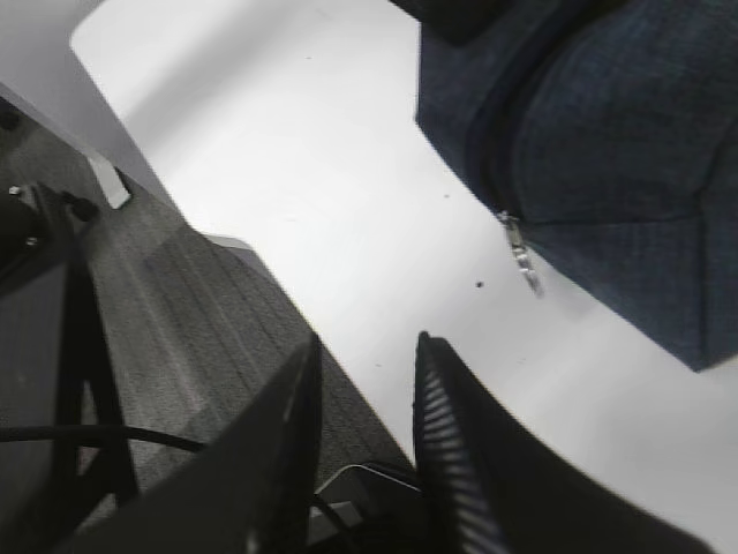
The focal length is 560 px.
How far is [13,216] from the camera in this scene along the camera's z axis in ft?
1.47

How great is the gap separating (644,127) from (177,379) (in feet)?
4.45

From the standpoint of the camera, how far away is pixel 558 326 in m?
0.26

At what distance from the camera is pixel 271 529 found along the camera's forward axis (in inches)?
2.54

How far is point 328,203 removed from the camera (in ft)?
1.19

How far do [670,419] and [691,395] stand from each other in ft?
0.04

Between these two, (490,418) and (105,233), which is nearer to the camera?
(490,418)

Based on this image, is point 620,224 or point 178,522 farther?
point 620,224

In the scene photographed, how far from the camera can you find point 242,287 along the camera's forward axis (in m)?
1.40

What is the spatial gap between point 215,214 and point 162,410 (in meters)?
1.06

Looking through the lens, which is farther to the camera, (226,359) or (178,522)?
(226,359)

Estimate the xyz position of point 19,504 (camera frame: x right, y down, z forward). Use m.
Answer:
(-0.205, 0.145, 0.331)

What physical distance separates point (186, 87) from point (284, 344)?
0.83 meters

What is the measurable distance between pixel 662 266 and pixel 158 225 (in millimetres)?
1635

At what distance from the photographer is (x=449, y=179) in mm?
330

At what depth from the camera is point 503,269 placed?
0.947 feet

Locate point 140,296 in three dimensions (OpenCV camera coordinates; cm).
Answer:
(-62.8, 10.9, 154.1)

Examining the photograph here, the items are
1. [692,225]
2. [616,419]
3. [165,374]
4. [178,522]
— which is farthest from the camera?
[165,374]

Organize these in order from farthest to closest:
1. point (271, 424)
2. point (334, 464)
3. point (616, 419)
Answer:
point (334, 464)
point (616, 419)
point (271, 424)

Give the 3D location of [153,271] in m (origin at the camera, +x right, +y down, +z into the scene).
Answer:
(-0.600, 0.044, 1.565)

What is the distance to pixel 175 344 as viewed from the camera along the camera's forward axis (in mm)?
1398

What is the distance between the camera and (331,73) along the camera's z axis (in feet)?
1.40

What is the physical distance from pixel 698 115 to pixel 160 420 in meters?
1.37
